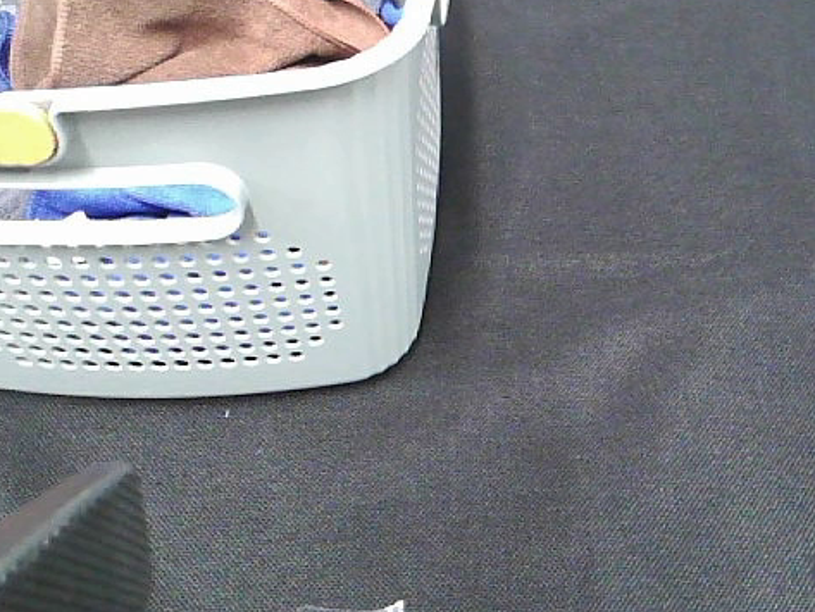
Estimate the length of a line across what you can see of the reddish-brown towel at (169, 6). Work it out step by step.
Actual size ≈ 19.0 cm
Opposite edges: (19, 6), (367, 6)
Size in the image = 367 − 19 = 348 px
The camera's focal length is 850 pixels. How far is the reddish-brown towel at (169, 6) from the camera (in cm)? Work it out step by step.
Distance from the camera = focal length × actual size ÷ size in the image = 850 × 19.0 ÷ 348 = 46.4 cm
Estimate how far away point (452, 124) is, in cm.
55.6
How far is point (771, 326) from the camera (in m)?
0.45
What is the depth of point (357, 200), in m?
0.32
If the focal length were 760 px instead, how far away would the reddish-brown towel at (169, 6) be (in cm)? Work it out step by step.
Distance from the camera = focal length × actual size ÷ size in the image = 760 × 19.0 ÷ 348 = 41.5 cm
